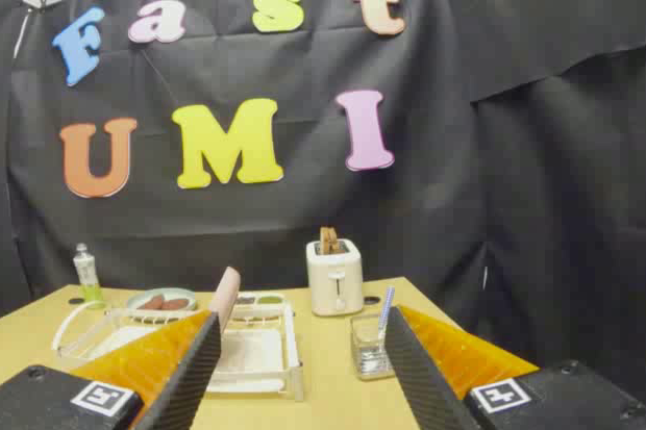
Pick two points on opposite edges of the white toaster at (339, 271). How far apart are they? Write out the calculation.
True size: about 12.1 cm
Opposite edges: (308, 274), (362, 269)
Size in pixels = sqrt((362 - 308)^2 + (274 - 269)^2) = 54 px
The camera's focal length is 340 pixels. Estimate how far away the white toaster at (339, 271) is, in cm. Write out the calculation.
Depth = focal length * true size / size in pixels = 340 * 12.1 / 54 = 76.2 cm
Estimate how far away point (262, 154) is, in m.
1.075
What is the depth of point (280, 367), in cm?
49.1
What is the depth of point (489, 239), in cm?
107.2
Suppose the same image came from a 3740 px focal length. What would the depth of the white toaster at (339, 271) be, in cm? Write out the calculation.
Depth = focal length * true size / size in pixels = 3740 * 12.1 / 54 = 838.0 cm
